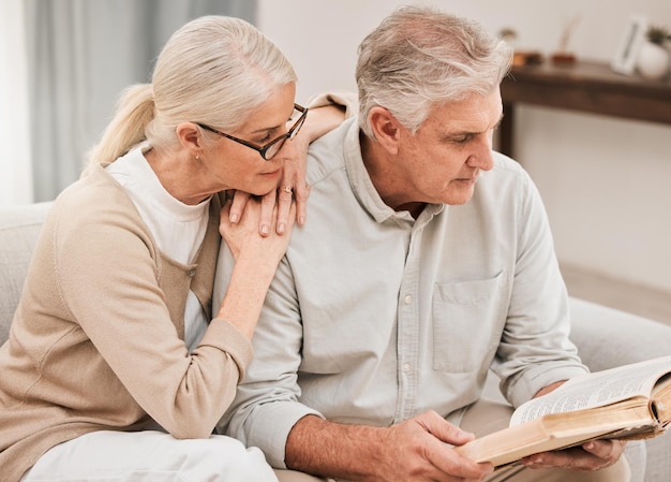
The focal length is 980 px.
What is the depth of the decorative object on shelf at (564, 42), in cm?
396.7
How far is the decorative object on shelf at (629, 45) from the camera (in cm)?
371.0
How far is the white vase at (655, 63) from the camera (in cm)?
356.8
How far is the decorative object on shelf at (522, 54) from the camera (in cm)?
392.0
